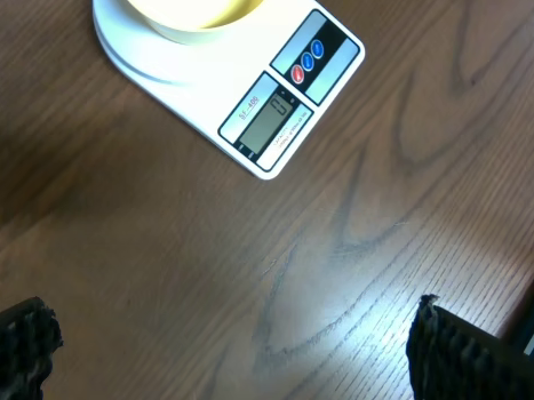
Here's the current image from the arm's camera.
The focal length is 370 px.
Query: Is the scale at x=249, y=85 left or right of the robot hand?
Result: right
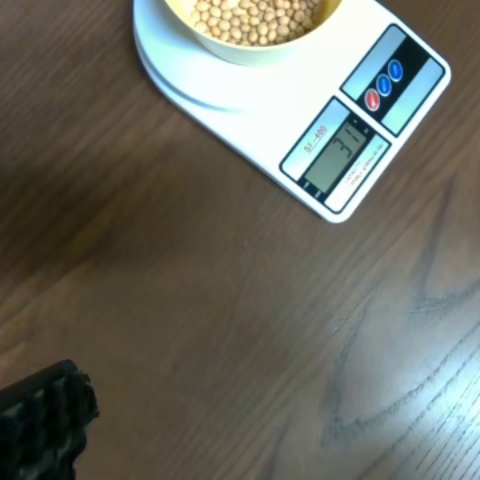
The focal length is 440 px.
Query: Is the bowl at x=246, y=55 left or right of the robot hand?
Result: left
